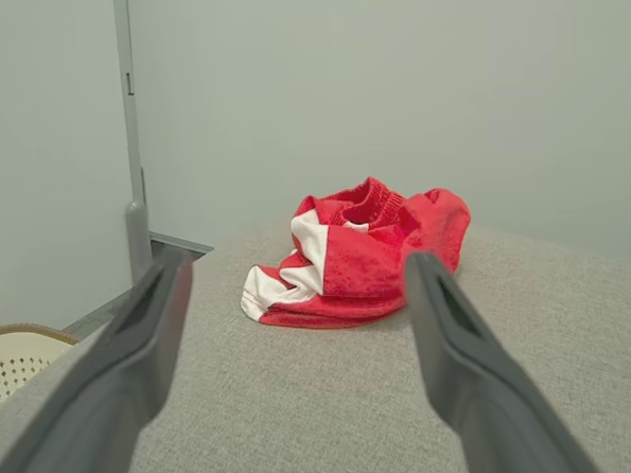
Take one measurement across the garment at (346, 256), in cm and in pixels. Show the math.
True span ~ 19.9 cm
Opposite edges: (243, 290), (469, 217)
Apparent span = sqrt((469 - 243)**2 + (290 - 217)**2) = 237 px
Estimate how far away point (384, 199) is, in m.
0.46
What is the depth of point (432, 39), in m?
0.81
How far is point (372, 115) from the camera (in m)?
0.90
